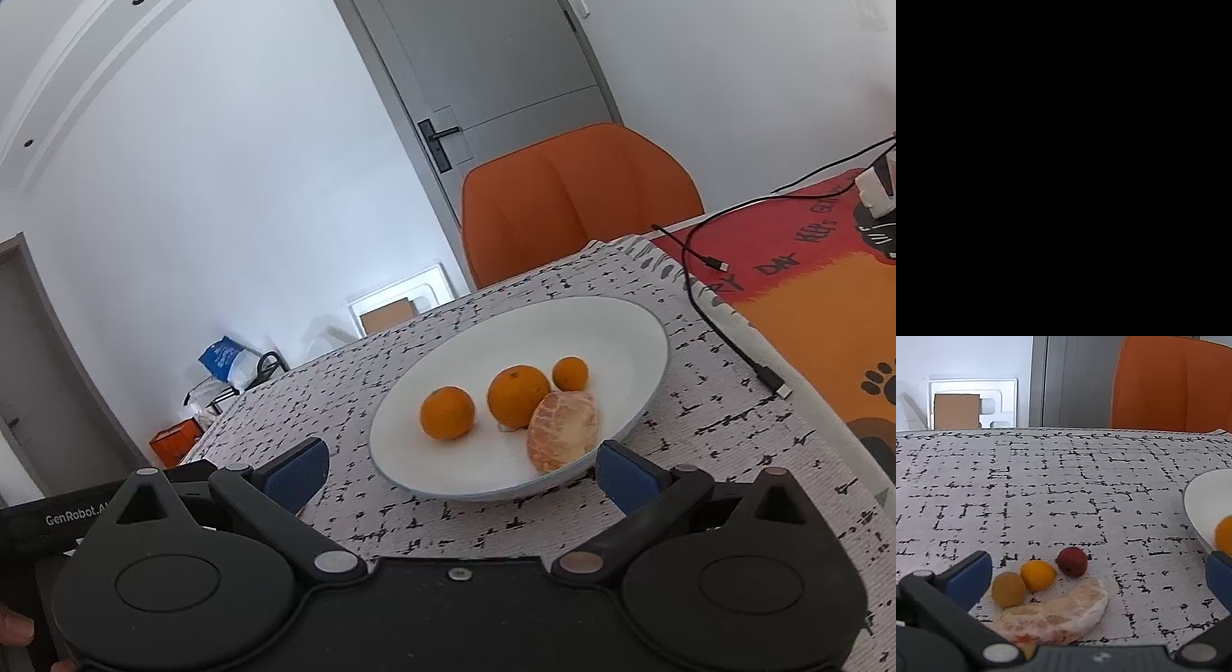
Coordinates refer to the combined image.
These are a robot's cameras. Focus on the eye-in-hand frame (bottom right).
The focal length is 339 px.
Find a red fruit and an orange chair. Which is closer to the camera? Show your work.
Red fruit: at (1072, 560), depth ≈ 25.2 cm
Orange chair: at (1188, 384), depth ≈ 84.2 cm
Compare the depths: 25.2 < 84.2
Closer: red fruit
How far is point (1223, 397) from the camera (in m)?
0.855
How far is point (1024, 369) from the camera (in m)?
1.604
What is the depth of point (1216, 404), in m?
0.857
